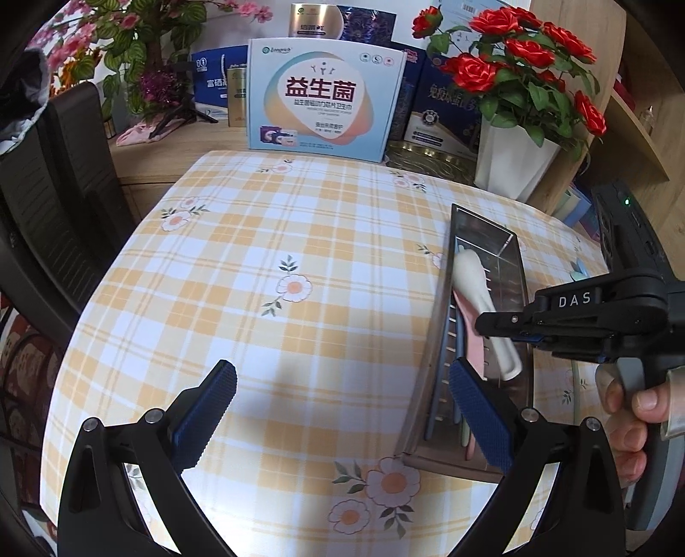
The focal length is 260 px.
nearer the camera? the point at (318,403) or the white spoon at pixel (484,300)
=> The point at (318,403)
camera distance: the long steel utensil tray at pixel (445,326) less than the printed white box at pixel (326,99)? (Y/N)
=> Y
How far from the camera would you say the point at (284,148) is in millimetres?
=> About 468 mm
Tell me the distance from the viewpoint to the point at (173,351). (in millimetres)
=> About 176 mm
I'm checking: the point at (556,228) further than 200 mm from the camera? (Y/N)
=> Y
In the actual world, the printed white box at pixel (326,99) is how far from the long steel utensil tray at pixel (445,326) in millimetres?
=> About 428 mm
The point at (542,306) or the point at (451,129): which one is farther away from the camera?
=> The point at (451,129)
